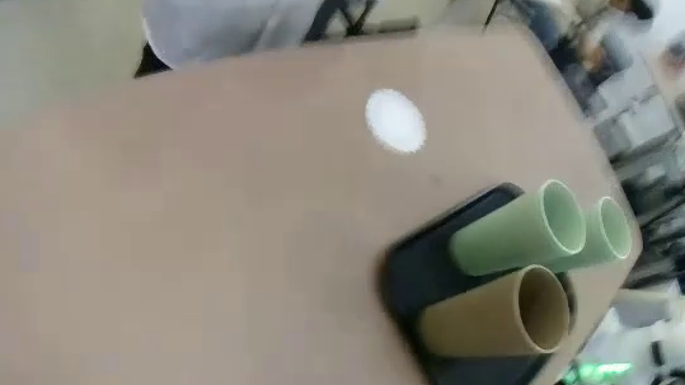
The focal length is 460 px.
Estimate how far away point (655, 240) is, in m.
2.140
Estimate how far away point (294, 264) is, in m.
0.463
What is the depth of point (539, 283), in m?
0.451
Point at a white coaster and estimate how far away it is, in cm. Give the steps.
Position in the image: (394, 118)
Edge pixels: (370, 95), (421, 147)
Apparent size = sqrt((421 - 370)^2 + (147 - 95)^2) = 73 px
Actual size ≈ 9.5 cm
Depth = focal length * actual size / apparent size = 460 * 9.5 / 73 = 59.9 cm
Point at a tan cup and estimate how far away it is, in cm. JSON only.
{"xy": [512, 315], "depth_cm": 40.5}
